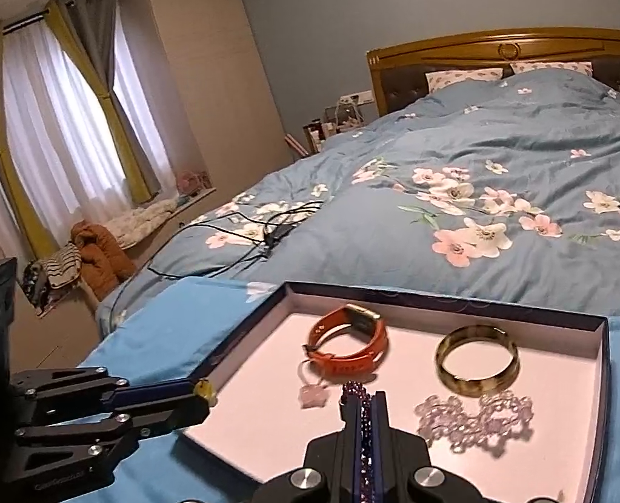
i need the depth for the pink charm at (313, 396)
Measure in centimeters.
25.9

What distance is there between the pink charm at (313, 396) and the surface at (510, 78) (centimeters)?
193.0

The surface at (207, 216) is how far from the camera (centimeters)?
116.5

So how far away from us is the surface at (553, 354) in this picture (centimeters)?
21.8

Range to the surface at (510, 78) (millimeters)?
1566

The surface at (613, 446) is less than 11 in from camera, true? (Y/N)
Y

